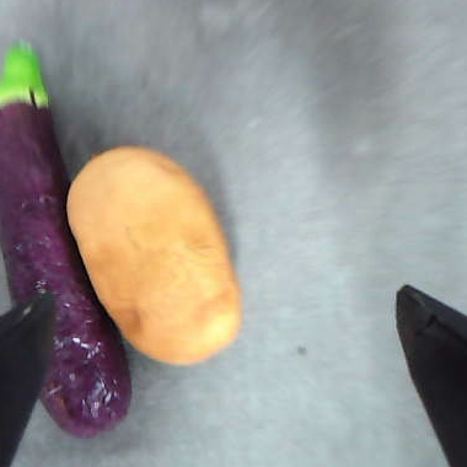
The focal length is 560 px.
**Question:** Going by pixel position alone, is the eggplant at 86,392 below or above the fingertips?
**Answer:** below

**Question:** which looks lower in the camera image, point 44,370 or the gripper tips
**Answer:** point 44,370

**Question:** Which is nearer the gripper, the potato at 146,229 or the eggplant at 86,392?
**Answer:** the potato

